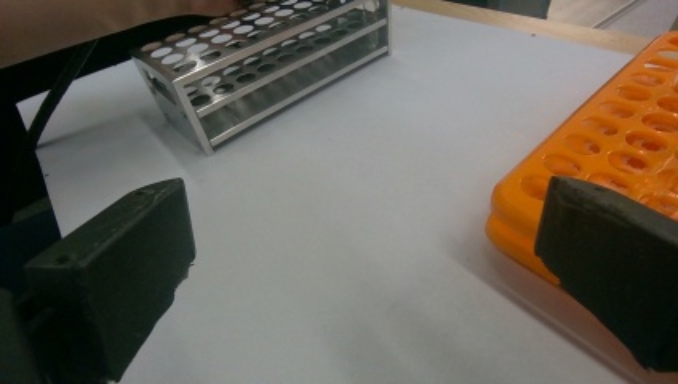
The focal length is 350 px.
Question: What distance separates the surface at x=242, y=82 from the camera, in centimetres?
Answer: ~31.0 cm

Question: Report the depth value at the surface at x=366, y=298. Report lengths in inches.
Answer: ~7.6 in

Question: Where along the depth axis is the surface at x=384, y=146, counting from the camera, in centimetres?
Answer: ~28.9 cm

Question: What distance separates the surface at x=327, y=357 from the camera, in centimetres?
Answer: ~17.3 cm

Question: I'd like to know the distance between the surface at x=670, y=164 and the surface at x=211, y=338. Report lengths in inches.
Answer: ~9.9 in

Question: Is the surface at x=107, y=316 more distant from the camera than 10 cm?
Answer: no

